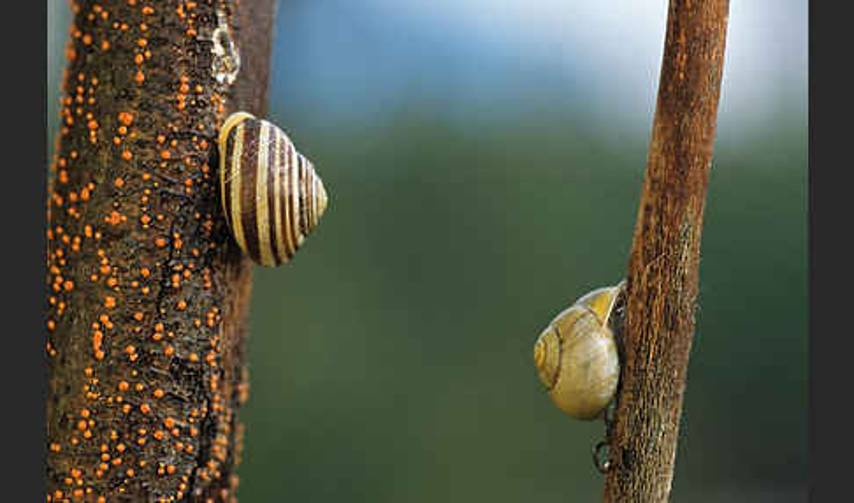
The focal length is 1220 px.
The estimate for the length of the striped snail shell near 267,189 is 2 cm.
